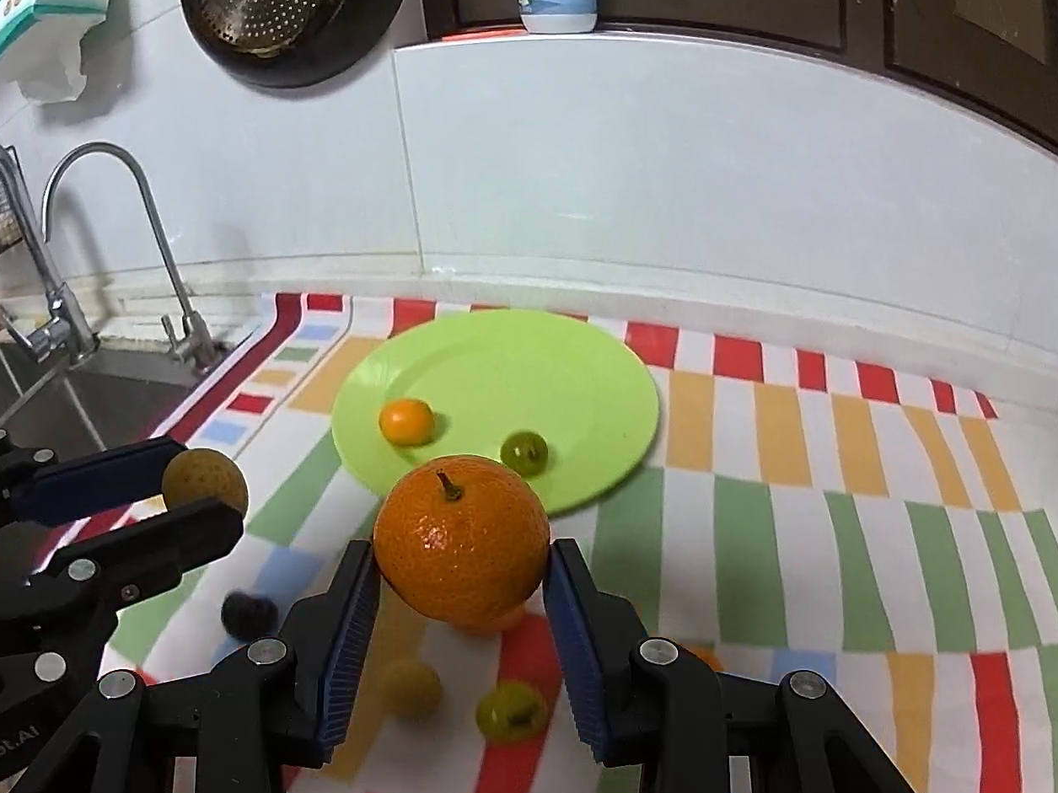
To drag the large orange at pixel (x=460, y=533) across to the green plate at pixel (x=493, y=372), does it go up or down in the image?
up

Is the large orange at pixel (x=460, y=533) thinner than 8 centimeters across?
yes

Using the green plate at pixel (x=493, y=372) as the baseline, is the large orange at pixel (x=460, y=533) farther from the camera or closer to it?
closer

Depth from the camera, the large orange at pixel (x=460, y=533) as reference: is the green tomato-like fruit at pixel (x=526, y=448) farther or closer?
farther

